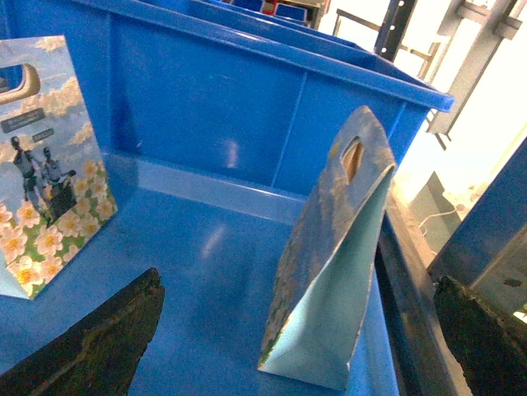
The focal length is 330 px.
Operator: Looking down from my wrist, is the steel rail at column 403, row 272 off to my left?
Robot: nope
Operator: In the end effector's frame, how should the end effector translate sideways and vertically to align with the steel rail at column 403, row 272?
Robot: right by 0.116 metres and down by 0.141 metres
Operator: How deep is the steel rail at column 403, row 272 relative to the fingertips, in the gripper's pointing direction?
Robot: 0.162 metres
